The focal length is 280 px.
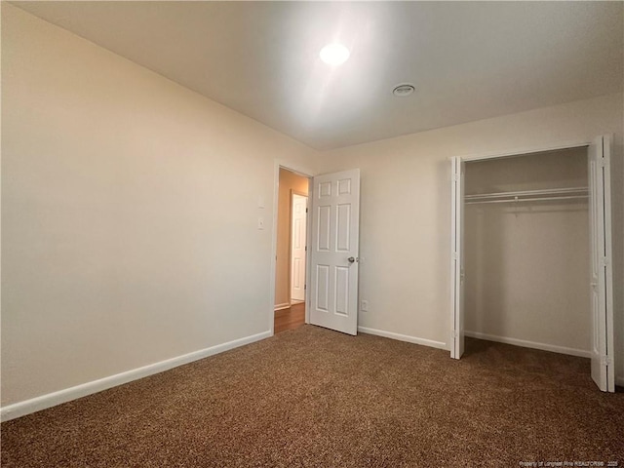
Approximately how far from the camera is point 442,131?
3303 mm

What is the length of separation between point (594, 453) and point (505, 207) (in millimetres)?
2596

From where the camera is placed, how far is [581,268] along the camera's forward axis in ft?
9.95

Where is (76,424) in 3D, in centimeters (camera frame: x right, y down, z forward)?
(-141, 114, 170)

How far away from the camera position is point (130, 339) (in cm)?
225

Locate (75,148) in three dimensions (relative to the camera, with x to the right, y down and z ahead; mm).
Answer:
(-1640, -592, 1975)

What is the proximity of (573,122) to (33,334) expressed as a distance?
462 cm

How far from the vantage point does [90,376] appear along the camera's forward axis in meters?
2.04

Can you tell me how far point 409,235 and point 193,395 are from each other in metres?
2.74

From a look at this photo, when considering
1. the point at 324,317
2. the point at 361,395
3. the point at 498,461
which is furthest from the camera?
the point at 324,317

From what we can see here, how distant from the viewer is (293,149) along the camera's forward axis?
3826 millimetres

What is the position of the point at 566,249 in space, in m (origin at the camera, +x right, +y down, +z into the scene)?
(2.78, 0.16, 3.11)

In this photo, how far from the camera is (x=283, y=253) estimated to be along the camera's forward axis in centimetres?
507

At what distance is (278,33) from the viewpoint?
6.06ft

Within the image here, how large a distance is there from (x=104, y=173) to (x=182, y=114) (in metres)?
0.87

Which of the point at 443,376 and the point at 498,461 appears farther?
the point at 443,376

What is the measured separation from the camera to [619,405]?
2023 mm

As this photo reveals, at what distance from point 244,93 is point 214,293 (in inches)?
76.9

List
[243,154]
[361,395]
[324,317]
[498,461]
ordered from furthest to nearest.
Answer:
1. [324,317]
2. [243,154]
3. [361,395]
4. [498,461]

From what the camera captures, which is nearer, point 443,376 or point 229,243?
point 443,376

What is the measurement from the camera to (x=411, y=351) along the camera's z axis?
3070mm

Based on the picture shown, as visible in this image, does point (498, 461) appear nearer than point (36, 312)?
Yes

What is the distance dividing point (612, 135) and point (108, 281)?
4343 mm
